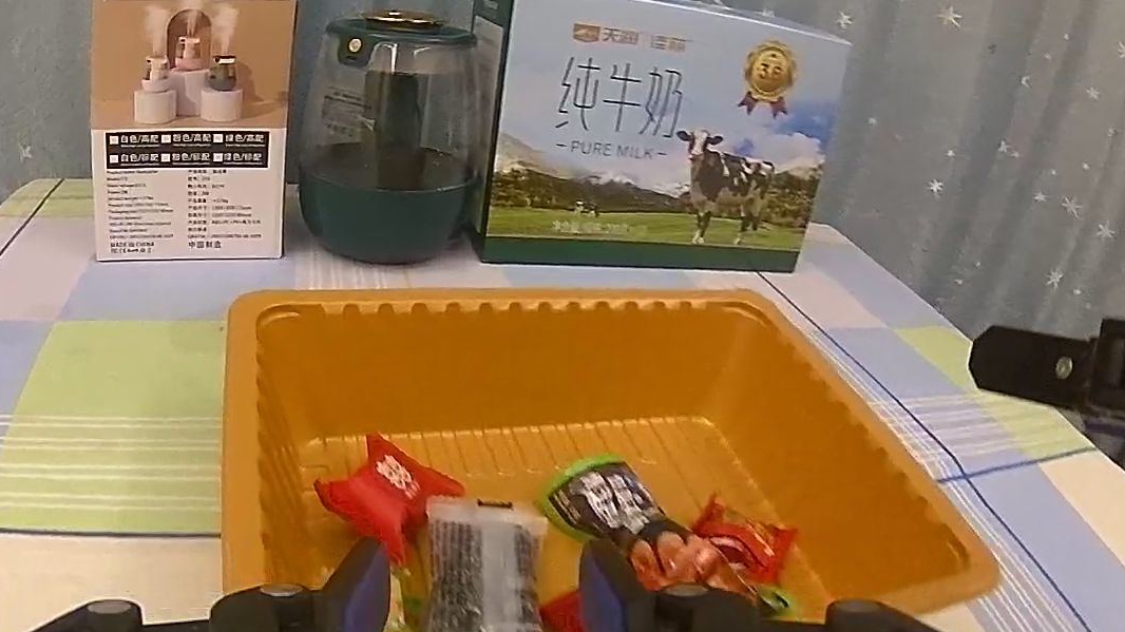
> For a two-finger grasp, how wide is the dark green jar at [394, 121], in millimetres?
In reality, the dark green jar at [394, 121] is 126 mm wide.
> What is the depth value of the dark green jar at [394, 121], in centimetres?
Measured from the camera, the dark green jar at [394, 121] is 50.1 cm away.
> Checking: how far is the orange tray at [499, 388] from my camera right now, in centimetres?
The orange tray at [499, 388] has a depth from the camera of 38.2 cm.
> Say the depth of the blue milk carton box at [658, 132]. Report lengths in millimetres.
The distance from the camera to the blue milk carton box at [658, 132] is 546 mm.
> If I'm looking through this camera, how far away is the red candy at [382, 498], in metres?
In camera coordinates, the red candy at [382, 498] has a depth of 0.299 m.
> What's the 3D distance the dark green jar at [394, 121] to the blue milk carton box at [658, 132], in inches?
The vector from the dark green jar at [394, 121] to the blue milk carton box at [658, 132] has a length of 7.5 in.
